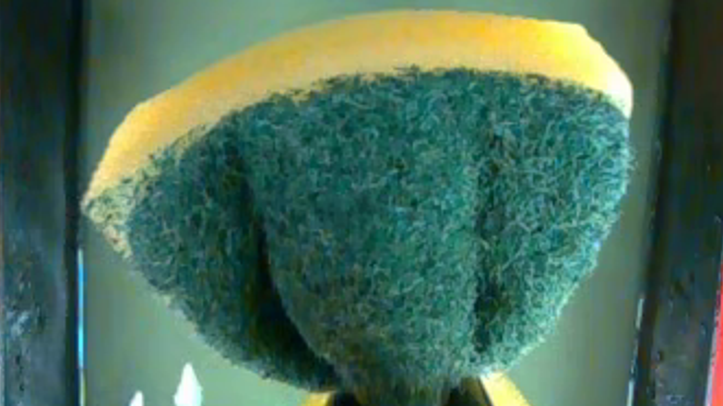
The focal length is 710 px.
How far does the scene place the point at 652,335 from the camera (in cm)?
22.2

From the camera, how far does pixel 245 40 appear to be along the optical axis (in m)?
0.21

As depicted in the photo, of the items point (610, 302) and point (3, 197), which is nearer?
point (3, 197)

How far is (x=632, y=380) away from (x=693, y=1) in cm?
12.2

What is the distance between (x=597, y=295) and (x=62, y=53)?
0.576 feet

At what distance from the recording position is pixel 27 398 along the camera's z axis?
0.662 feet

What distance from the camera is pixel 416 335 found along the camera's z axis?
3.03 inches

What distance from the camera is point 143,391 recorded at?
234mm

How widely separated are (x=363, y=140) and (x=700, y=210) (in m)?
0.16

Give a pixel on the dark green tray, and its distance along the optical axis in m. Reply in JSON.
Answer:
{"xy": [33, 134], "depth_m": 0.192}

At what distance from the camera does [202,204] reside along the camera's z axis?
0.257ft

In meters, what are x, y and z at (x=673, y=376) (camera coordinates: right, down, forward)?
(0.095, 0.053, 0.214)

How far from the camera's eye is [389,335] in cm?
7.7

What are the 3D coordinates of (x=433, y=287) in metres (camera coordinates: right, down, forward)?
(0.008, 0.009, 0.076)

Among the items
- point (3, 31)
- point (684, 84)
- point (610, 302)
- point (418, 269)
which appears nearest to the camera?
point (418, 269)

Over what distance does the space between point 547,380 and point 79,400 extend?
0.15 metres

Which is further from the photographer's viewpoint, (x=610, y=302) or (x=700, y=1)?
(x=610, y=302)

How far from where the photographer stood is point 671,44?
0.20 metres
